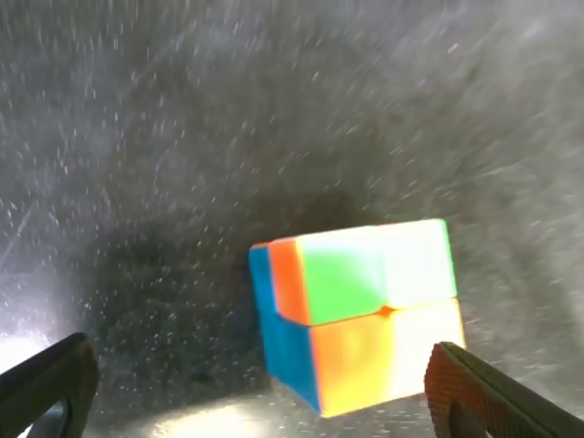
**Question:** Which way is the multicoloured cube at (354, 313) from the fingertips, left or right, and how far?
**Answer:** Roughly 2.6 cm right for the multicoloured cube at (354, 313).

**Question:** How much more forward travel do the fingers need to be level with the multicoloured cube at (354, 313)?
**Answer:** About 1.5 cm, forward only.

